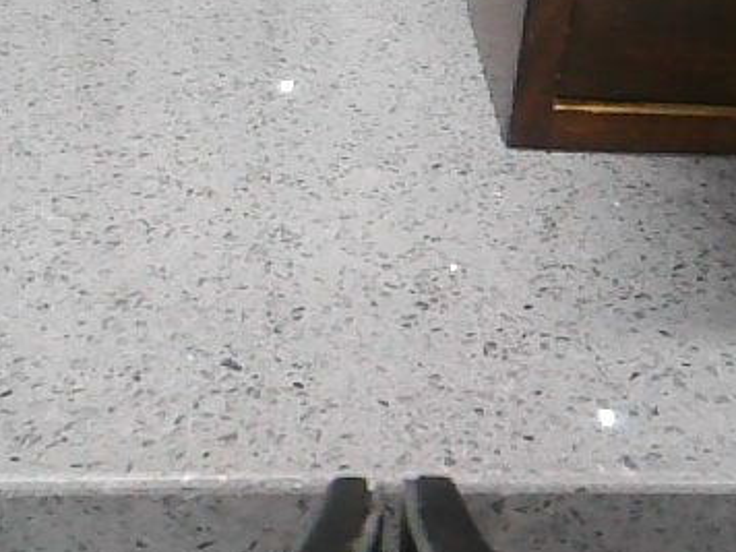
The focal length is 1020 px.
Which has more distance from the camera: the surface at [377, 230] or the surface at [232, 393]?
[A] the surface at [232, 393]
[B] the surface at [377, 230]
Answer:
[B] the surface at [377, 230]
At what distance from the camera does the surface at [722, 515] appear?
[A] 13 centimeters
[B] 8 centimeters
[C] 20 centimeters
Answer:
[C] 20 centimeters
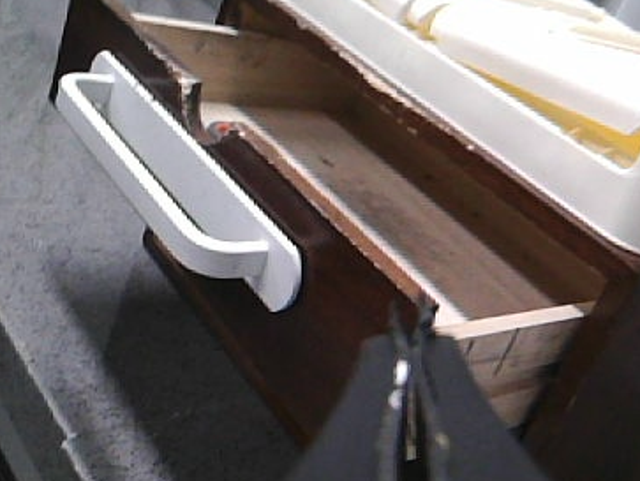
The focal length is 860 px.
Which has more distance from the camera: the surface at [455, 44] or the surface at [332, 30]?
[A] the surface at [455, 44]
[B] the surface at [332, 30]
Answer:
[B] the surface at [332, 30]
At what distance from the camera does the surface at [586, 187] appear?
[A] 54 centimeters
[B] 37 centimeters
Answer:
[B] 37 centimeters
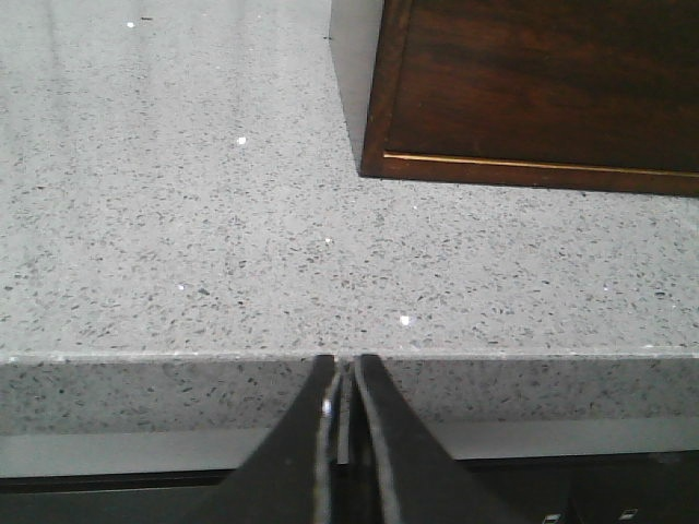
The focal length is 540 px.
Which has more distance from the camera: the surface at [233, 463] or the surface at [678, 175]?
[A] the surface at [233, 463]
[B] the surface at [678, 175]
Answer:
[B] the surface at [678, 175]
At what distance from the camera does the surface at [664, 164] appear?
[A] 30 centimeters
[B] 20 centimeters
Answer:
[A] 30 centimeters
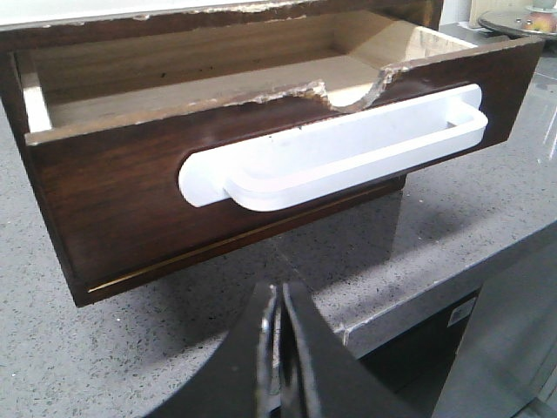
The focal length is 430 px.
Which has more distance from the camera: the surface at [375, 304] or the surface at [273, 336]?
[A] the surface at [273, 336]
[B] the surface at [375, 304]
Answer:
[B] the surface at [375, 304]
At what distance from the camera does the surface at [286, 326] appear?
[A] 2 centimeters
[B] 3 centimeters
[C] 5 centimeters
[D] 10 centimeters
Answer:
[D] 10 centimeters
